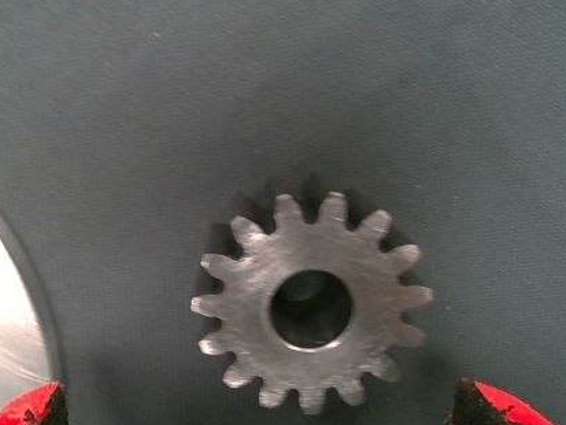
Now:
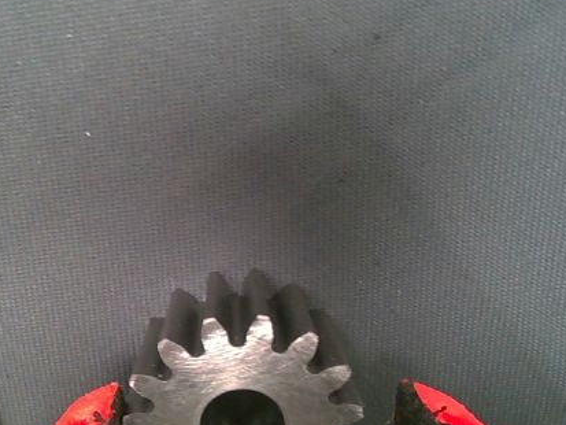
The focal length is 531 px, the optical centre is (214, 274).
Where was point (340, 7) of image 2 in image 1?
out of view
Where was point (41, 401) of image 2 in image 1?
[100, 310]
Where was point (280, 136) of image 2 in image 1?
[344, 37]
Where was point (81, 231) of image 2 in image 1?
[146, 133]
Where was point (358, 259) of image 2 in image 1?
[416, 164]
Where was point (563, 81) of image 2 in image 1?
out of view
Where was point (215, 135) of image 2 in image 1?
[281, 35]
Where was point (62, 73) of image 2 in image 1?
out of view
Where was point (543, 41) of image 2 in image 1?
out of view
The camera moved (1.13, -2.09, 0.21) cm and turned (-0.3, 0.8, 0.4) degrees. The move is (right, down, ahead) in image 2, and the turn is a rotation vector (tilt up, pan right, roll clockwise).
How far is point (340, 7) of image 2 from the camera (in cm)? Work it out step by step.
Match in image 1: out of view, so can't triangulate
Depth ≈ 9.4 cm
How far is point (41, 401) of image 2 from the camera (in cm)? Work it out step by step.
Match in image 1: (100, 310)
Lens distortion: small
With the camera's turn undone = (100, 310) rotated by (0.3, -0.8, -0.4) degrees = (93, 308)
Disparity in y = 308 − 401 = -93 px
Pixels from centre = 308 − 274 = 34 px
Depth = (focal length × move down − pixels from centre × move ahead) / disparity = (531 × (-2.09) − 34 × 0.21) / (-93) = (-1109.79 − 7.14) / (-93) = -1116.93 / (-93) = 12.0 cm
